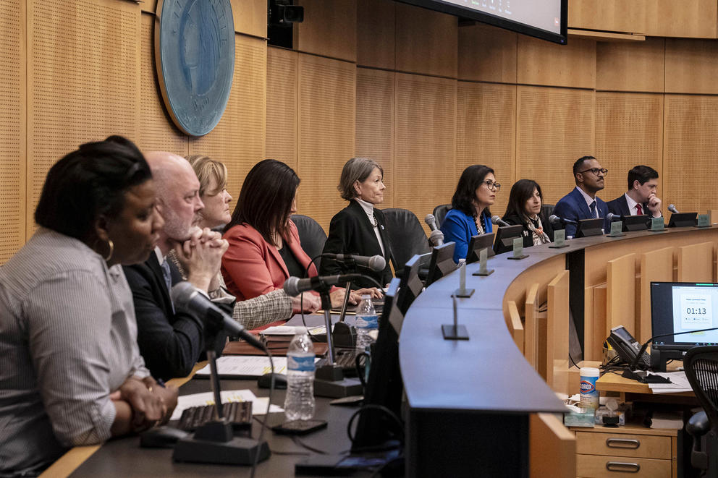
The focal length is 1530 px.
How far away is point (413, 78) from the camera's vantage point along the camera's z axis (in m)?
15.8

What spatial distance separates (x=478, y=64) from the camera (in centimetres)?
1706

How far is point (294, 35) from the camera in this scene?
13.0 metres

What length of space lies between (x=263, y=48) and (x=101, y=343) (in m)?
8.70

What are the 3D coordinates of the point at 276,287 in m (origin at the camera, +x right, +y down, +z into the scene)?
(-0.37, 0.22, 6.87)

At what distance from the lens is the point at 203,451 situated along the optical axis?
296cm

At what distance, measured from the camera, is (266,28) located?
11.5 metres

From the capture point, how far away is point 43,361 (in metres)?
2.87

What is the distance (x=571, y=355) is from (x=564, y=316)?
4.03 feet

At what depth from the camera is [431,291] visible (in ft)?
15.4

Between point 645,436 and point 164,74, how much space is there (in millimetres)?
3806

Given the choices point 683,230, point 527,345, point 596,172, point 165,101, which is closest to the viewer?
point 527,345

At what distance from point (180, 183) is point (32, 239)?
1.64 metres

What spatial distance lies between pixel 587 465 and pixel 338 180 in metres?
7.54

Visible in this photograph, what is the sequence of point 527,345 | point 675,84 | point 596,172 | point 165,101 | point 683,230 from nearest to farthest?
point 527,345, point 165,101, point 683,230, point 596,172, point 675,84

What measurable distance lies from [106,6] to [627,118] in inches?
456

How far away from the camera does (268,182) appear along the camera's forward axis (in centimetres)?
688

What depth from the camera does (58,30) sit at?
23.8 ft

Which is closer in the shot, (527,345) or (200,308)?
(200,308)

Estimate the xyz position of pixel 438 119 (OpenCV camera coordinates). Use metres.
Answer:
(0.85, -1.28, 16.41)

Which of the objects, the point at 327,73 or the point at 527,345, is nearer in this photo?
the point at 527,345

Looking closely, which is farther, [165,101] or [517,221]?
[517,221]

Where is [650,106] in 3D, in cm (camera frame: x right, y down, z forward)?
(355, -161, 1864)
